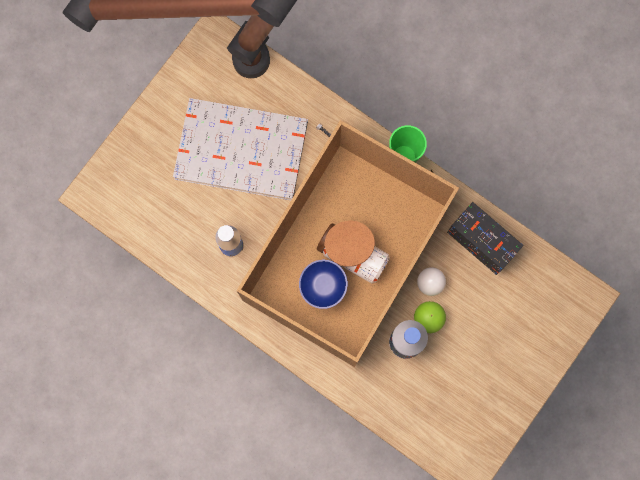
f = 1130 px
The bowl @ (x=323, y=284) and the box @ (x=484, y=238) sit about 0.3 m from each other.
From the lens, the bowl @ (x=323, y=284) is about 2.2 m away.
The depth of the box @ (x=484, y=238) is 2.2 m.
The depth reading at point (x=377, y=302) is 2.3 m.
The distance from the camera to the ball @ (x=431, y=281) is 2.2 m.
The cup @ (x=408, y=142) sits 2.3 m from the camera.
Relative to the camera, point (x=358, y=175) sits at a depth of 2.3 m.
